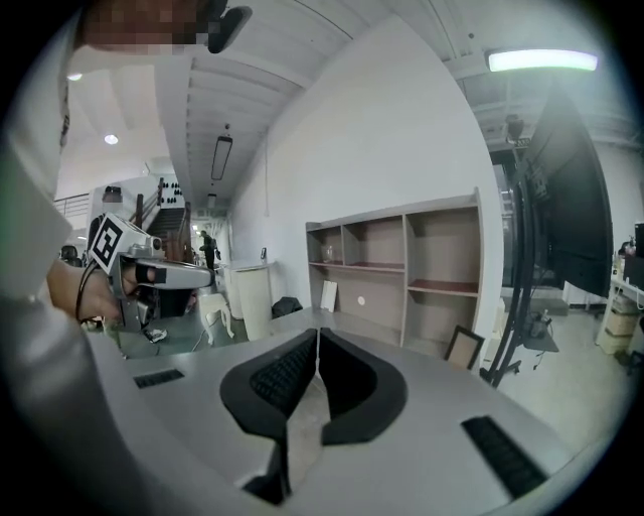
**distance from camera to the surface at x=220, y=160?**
1.820 meters

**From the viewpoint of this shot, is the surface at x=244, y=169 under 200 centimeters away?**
No

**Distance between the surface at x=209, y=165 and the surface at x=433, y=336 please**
3.853 meters

